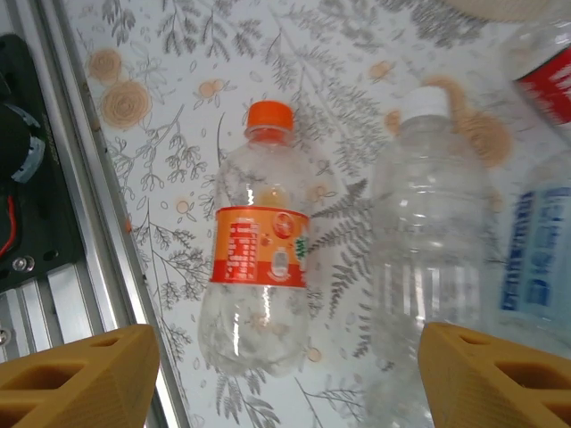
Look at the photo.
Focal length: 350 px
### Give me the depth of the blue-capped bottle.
About 0.188 meters

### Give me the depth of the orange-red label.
About 0.185 meters

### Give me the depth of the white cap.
About 0.212 meters

